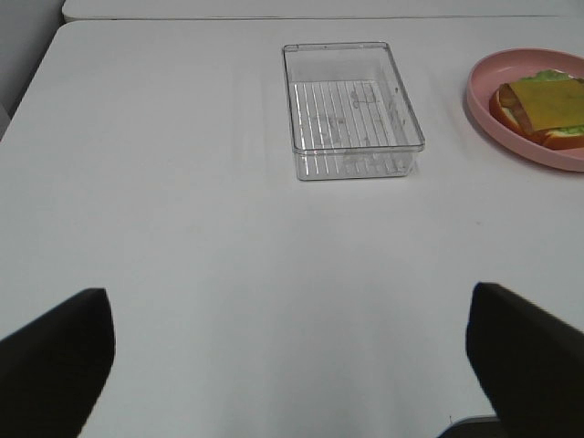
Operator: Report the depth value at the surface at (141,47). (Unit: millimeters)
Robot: 630 mm
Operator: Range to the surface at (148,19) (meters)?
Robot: 0.679 m
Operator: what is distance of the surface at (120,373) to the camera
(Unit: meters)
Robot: 0.347 m
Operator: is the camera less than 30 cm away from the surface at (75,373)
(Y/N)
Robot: Y
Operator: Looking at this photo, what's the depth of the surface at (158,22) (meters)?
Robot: 0.675 m
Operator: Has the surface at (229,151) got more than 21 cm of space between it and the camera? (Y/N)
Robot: Y
